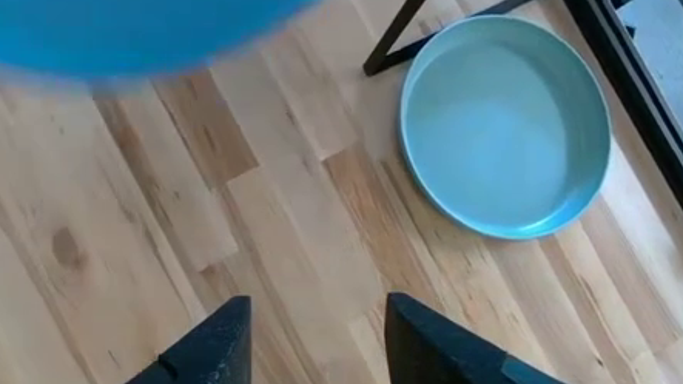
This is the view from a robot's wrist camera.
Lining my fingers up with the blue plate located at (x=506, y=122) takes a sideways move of 18.4 centimeters right.
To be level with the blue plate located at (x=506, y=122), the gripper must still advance 33.2 centimeters.
